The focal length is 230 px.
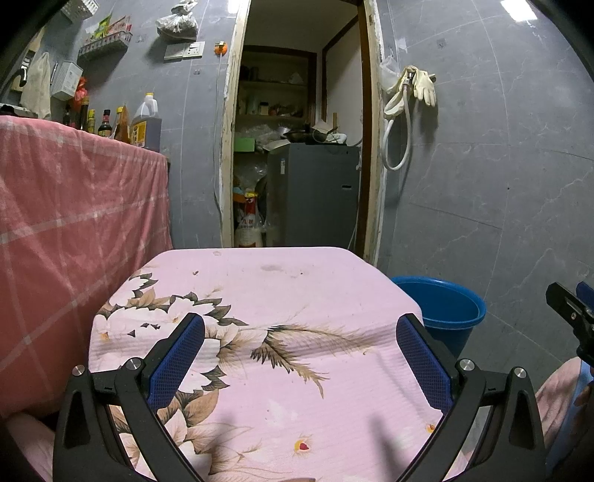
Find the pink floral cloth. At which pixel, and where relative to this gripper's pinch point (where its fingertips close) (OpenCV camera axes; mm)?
[259,389], offset (-33, 84, 37)

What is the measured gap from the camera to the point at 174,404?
0.133 meters

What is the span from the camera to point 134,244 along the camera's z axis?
1.381 feet

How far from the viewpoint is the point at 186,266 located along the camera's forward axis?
1.298 ft

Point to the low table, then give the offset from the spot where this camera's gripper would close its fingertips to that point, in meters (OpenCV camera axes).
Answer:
(334,281), offset (0.058, 0.016, 0.234)

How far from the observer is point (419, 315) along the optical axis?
10.21 inches

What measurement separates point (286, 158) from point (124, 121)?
3.070 feet

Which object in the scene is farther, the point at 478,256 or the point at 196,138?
the point at 196,138

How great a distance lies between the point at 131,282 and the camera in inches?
11.68

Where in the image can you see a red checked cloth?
(74, 207)

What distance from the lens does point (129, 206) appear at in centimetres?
38.9

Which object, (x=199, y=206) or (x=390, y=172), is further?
(x=390, y=172)

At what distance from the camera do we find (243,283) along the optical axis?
1.128ft

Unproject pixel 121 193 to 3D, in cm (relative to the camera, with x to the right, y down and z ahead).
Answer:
(-35.7, -11.5, 34.6)

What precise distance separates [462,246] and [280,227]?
42.45 inches

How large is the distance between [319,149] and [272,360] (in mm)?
1306

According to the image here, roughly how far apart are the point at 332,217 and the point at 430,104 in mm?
922

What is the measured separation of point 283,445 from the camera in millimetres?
114

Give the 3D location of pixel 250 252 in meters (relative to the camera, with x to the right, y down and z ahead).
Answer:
(-0.103, 0.006, 0.488)

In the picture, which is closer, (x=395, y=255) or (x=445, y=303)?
(x=445, y=303)
